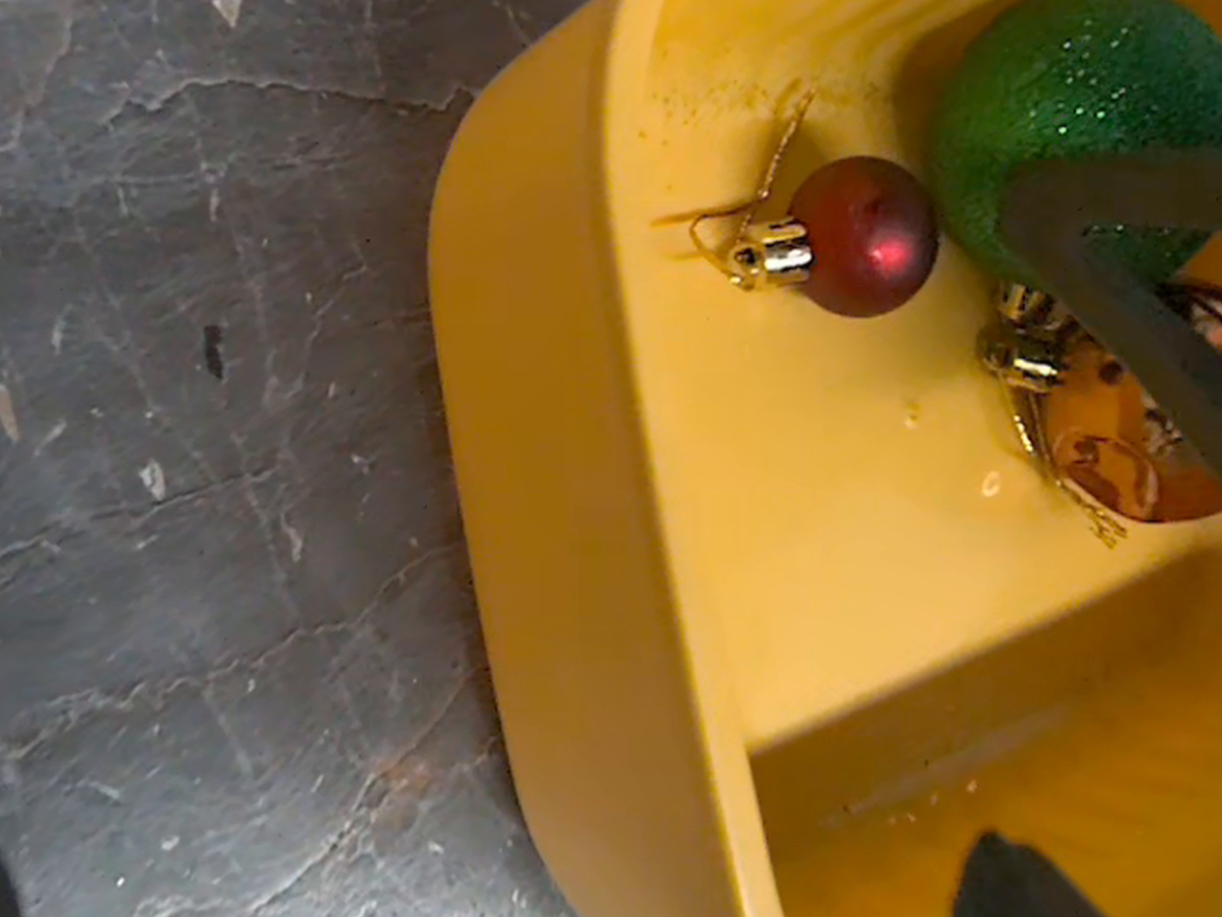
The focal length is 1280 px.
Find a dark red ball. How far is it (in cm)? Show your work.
Pixel: (870, 219)
Edges: (855, 156), (880, 313)
Span in pixels = √((880 - 855)² + (313 - 156)²) = 159 px
Actual span ≈ 2.8 cm
Distance from the camera = focal length · actual span / span in pixels = 1280 · 2.8 / 159 = 22.5 cm
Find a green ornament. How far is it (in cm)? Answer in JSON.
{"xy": [1097, 67], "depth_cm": 23.3}
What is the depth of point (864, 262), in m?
0.234
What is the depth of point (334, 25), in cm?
20.6
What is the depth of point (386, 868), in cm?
18.8
